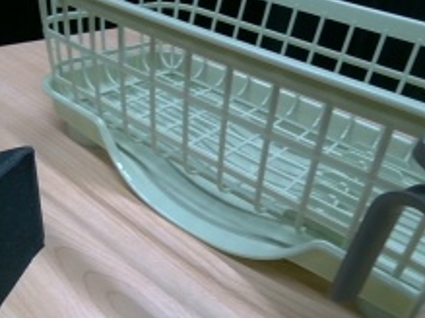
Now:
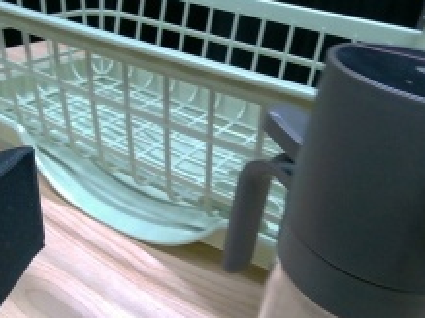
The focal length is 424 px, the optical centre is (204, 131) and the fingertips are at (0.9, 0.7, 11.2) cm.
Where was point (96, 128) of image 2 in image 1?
[172, 127]
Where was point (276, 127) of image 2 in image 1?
out of view
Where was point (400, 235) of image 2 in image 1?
out of view
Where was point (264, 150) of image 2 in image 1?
[380, 172]
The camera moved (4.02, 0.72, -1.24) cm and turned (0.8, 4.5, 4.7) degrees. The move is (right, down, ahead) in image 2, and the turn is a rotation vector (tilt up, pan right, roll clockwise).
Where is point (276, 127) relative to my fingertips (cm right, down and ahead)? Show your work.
Same point in image 1: out of view, so can't triangulate
Depth by eye ≈ 16.2 cm
Right of the camera = (x - centre x) × depth / focal length = (276 - 204) × 16.2 / 424 = 2.8 cm
Down from the camera = (y - centre y) × depth / focal length = (127 - 131) × 16.2 / 424 = -0.2 cm
Offset = (right, down, depth) - fingertips = (2.8, -0.2, 16.2) - (0.9, 0.7, 11.2) = (1.9, -0.9, 5.0) cm
If I closed now, would that point be between the fingertips? no
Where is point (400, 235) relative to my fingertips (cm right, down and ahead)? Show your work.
Same point in image 1: out of view, so can't triangulate
Depth by eye ≈ 10.7 cm
Right of the camera = (x - centre x) × depth / focal length = (400 - 204) × 10.7 / 424 = 4.9 cm
Down from the camera = (y - centre y) × depth / focal length = (235 - 131) × 10.7 / 424 = 2.6 cm
Offset = (right, down, depth) - fingertips = (4.9, 2.6, 10.7) - (0.9, 0.7, 11.2) = (4.0, 1.9, -0.5) cm
If I closed now, would that point be between the fingertips? maybe
